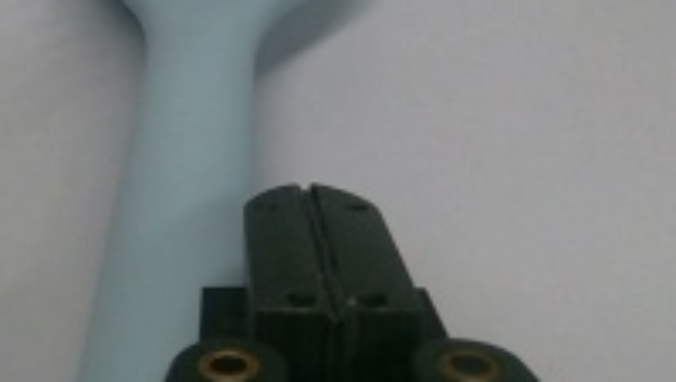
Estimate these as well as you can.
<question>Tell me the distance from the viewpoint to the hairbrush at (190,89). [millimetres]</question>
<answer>around 122 mm</answer>
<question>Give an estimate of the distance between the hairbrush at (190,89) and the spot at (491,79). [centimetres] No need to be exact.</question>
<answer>around 7 cm</answer>
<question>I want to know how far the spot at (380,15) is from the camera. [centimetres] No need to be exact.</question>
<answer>around 17 cm</answer>
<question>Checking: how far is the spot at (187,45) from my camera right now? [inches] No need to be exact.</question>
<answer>around 5 in</answer>
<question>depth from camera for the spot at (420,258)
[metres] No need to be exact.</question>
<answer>around 0.14 m</answer>
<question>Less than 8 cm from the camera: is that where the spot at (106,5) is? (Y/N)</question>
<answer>N</answer>
